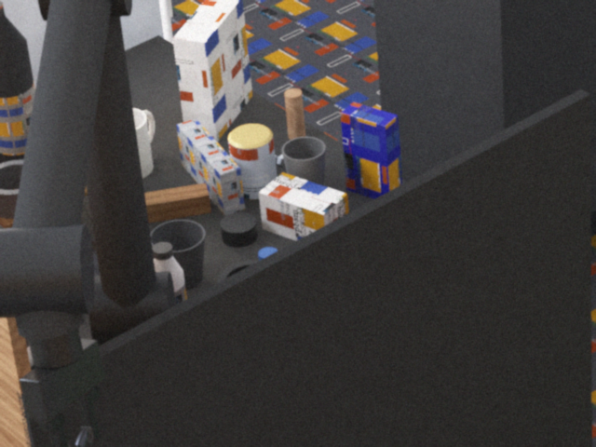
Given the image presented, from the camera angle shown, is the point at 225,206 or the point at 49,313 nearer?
the point at 49,313

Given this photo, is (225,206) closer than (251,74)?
Yes

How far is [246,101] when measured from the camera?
13.276 feet

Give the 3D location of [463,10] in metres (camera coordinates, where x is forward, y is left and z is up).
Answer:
(4.809, -0.350, 0.451)

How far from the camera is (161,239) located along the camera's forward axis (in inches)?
142.20

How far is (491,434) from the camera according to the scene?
11.561 ft

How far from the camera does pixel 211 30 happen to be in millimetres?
3869

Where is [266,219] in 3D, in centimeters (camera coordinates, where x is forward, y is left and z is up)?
(370.4, 5.1, 0.7)

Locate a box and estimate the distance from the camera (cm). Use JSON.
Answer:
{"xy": [210, 167], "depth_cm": 375.0}

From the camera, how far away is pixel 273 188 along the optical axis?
12.094 feet

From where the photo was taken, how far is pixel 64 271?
261.7 centimetres

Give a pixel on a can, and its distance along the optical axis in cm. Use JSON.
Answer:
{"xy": [253, 157], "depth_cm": 374.2}

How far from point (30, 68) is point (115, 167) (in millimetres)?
760

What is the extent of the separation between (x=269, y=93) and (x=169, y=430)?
276.7 cm

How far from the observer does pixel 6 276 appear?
2621mm

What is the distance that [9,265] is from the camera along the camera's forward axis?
262.1 cm

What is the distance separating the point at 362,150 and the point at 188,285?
0.378 m

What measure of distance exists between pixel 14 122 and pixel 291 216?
1.756ft

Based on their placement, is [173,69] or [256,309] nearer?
[256,309]
